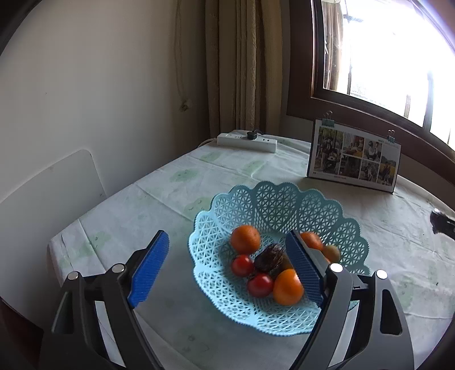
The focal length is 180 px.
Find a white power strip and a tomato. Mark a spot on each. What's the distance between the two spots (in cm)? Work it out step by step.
White power strip: pixel (263, 144), depth ≈ 50.1 cm
Tomato: pixel (242, 266), depth ≈ 18.0 cm
Gap across the image ≈ 23.3 cm
Depth gap = 50.1 - 18.0 = 32.1 cm
Straight-line distance = sqrt(gap across the image^2 + depth gap^2) = sqrt(23.3^2 + 32.1^2) = 39.7 cm
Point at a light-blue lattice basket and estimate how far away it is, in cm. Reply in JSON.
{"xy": [275, 210], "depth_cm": 26.2}
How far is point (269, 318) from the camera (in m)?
0.127
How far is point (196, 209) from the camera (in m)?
0.294
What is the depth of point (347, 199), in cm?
31.3
